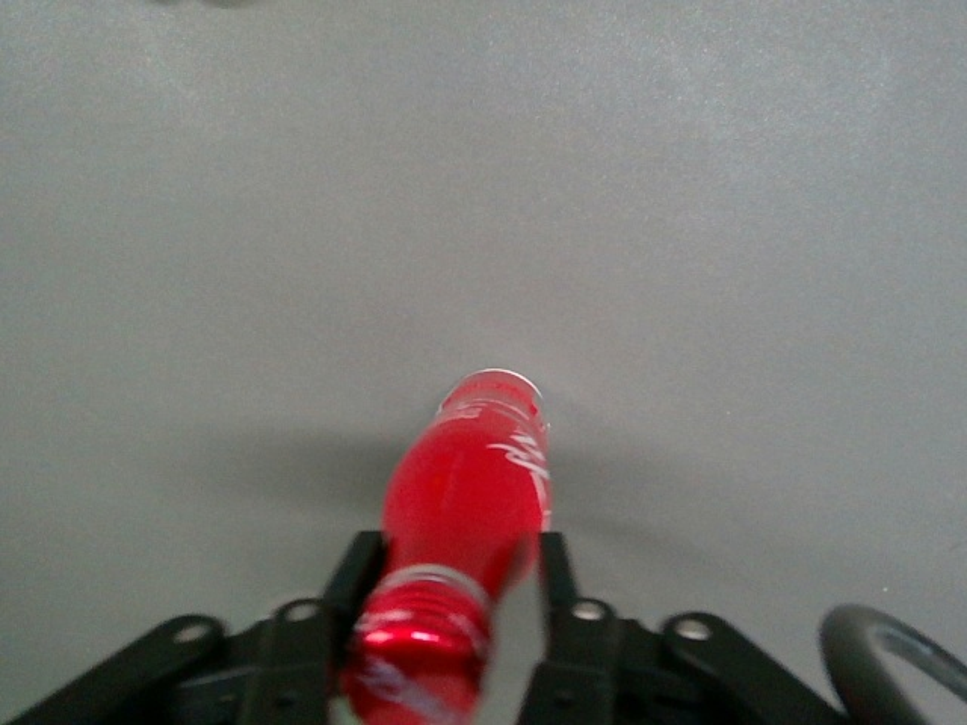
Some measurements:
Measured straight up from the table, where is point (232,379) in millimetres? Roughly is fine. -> 0 millimeters.
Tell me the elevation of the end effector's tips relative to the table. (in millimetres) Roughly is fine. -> 136 millimeters.
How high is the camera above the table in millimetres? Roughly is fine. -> 278 millimeters.
